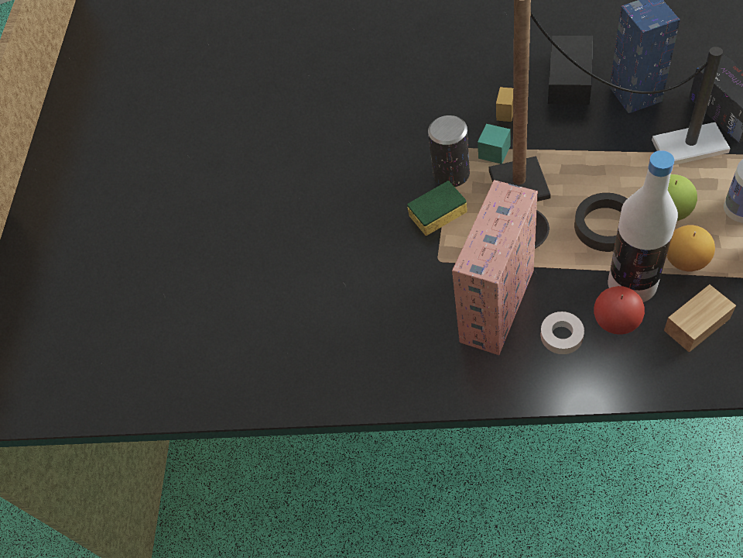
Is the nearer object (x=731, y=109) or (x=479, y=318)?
(x=479, y=318)

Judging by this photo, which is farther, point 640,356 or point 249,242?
point 249,242

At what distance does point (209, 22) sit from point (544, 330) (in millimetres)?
1049

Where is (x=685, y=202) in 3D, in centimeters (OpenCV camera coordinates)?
(50.1, -12.2, 130.1)

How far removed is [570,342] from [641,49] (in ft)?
1.702

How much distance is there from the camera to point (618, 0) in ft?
5.438

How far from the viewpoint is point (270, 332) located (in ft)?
4.428

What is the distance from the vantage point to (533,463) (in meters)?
2.129

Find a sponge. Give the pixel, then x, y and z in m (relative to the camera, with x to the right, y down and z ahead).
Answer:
[437, 208], at (0.113, -0.121, 1.396)

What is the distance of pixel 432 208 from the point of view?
139.7 centimetres

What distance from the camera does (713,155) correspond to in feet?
4.625

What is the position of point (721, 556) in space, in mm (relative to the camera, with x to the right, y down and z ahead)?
(836, 660, 1945)

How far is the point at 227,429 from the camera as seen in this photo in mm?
1265

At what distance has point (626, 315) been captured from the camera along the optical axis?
3.962 ft

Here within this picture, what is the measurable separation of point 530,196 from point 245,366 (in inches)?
20.77

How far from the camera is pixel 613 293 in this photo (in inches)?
48.19

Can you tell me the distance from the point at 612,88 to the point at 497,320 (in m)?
0.602

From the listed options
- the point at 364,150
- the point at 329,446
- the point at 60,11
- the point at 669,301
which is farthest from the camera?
the point at 329,446
